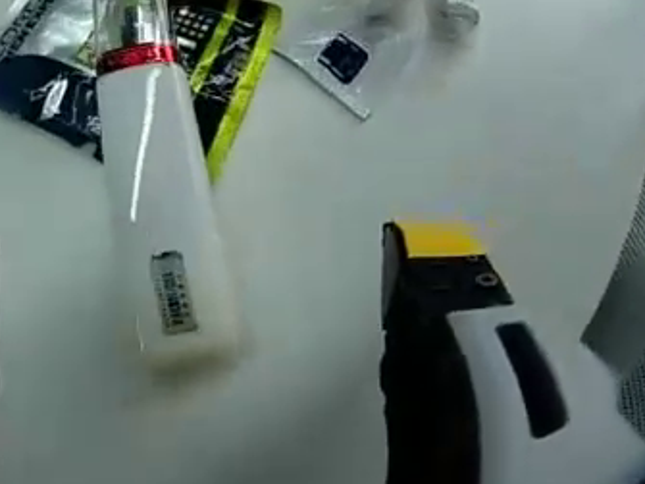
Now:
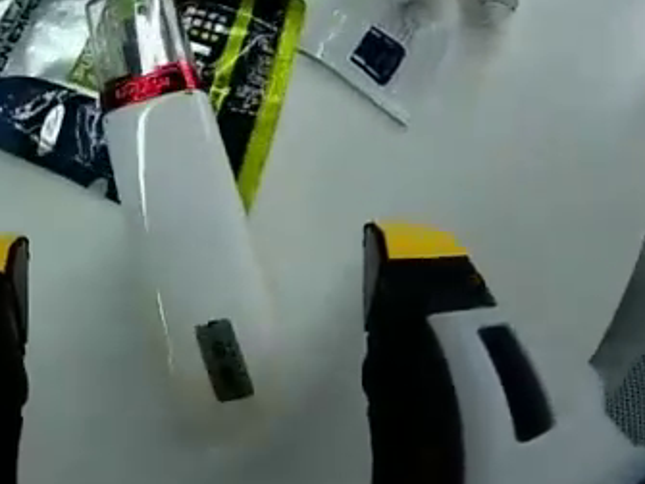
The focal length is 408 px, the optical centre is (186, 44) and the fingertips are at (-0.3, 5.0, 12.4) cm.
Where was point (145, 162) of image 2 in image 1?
[122, 121]
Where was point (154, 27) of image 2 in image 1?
[149, 19]
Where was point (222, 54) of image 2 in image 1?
[205, 49]
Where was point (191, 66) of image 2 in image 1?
[173, 48]
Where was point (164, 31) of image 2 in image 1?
[155, 20]
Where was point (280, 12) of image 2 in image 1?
[259, 17]
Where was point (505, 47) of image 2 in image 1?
[469, 59]
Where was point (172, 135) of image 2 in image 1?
[148, 97]
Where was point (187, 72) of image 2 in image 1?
[168, 49]
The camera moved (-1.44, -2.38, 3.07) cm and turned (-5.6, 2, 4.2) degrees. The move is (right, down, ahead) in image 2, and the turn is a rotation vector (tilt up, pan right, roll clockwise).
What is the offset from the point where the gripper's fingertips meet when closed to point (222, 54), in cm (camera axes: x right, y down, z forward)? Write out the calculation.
Match in image 1: (205, 49)
Lens distortion: small
Corrected for the turn = (205, 49) rotated by (5.6, -2, -4.2) degrees = (190, 8)
Disparity in y = 8 - 54 = -46 px
Pixels from centre = 8 - 44 = -36 px
Depth = (focal length * move down - pixels from centre * move ahead) / disparity = (408 * (-2.38) - (-36) * 3.07) / (-46) = (-971.04 - (-110.52)) / (-46) = -860.52 / (-46) = 18.7 cm
Right of the camera = (x - centre x) * depth / focal length = (222 - 186) * 18.7 / 408 = 1.6 cm
Down from the camera = (y - centre y) * depth / focal length = (54 - 44) * 18.7 / 408 = 0.5 cm
Offset = (right, down, depth) - fingertips = (1.6, 0.5, 18.7) - (-0.3, 5.0, 12.4) = (1.9, -4.5, 6.3) cm
Between the fingers? no
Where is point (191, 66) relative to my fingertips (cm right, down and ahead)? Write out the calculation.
Match in image 1: (173, 48)
Lens distortion: small
Corrected for the turn = (173, 48) rotated by (5.6, -2, -4.2) degrees = (158, 10)
Disparity in y = 10 - 66 = -56 px
Pixels from centre = 10 - 44 = -34 px
Depth = (focal length * move down - pixels from centre * move ahead) / disparity = (408 * (-2.38) - (-34) * 3.07) / (-56) = (-971.04 - (-104.38)) / (-56) = -866.66 / (-56) = 15.5 cm
Right of the camera = (x - centre x) * depth / focal length = (191 - 186) * 15.5 / 408 = 0.2 cm
Down from the camera = (y - centre y) * depth / focal length = (66 - 44) * 15.5 / 408 = 0.8 cm
Offset = (right, down, depth) - fingertips = (0.2, 0.8, 15.5) - (-0.3, 5.0, 12.4) = (0.5, -4.2, 3.1) cm
Between the fingers? no
